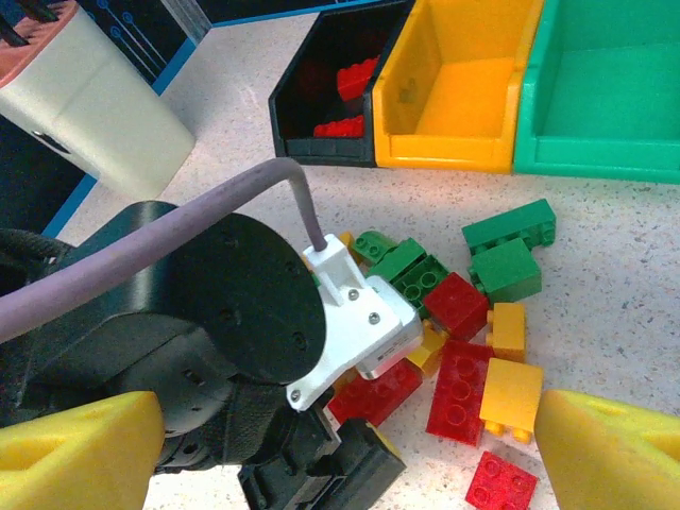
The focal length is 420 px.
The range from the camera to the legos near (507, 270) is 288 millimeters.
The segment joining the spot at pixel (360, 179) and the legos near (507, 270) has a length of 193 millimeters.
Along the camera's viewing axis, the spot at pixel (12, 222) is 633 millimeters out.
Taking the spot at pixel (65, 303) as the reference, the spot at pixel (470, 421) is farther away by 184 millimeters.
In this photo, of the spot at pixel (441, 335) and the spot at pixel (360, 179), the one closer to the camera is the spot at pixel (441, 335).
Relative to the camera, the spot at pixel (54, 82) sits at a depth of 431 millimeters.
